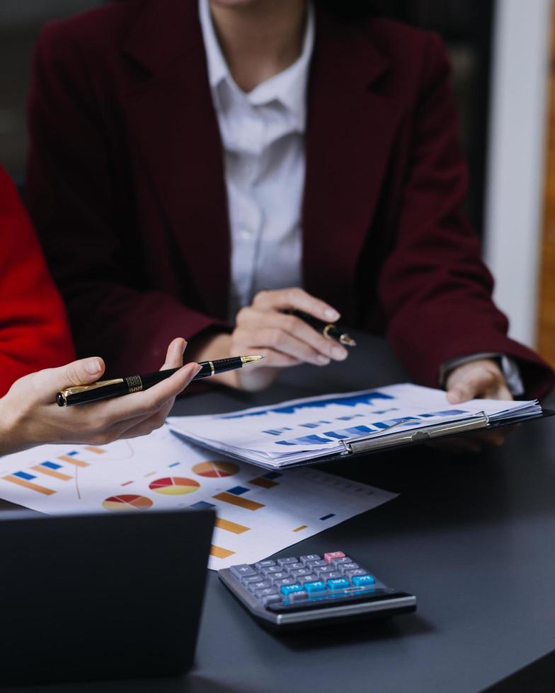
closer to camera (the maroon blazer sleeve at (92, 216) vs the clipboard metal clip at (413, 434)): clipboard metal clip
the bar chart printout at (335, 423) depth (m): 1.02
distance from the maroon blazer sleeve at (92, 216) to the clipboard metal clip at (413, 434) (m): 0.54
distance camera to the pen clip at (87, 387) (m): 0.90
point (301, 274) camera distance (m): 1.50
